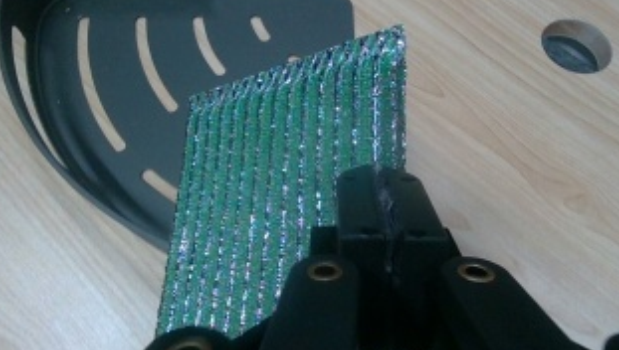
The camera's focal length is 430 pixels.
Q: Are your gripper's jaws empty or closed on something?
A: They are closed on a shiny green and silver ribbed sheet.
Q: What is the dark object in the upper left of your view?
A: A black slotted tray
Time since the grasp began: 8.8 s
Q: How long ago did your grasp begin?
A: 8.8 s
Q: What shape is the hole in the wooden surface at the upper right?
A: The hole is round.
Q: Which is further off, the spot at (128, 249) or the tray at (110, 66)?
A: tray at (110, 66)
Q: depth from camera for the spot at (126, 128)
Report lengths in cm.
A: 27.6
